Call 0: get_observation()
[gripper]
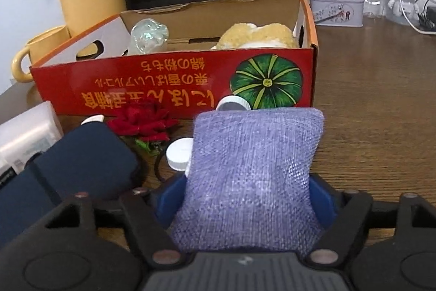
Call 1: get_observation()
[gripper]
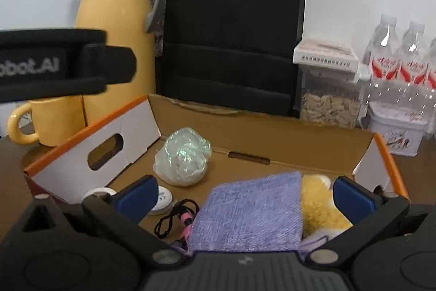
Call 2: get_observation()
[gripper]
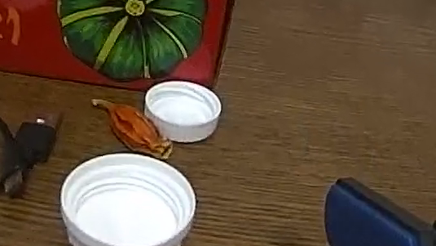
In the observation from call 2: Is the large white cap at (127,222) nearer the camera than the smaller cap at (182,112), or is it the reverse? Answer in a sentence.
The large white cap is closer to the camera.

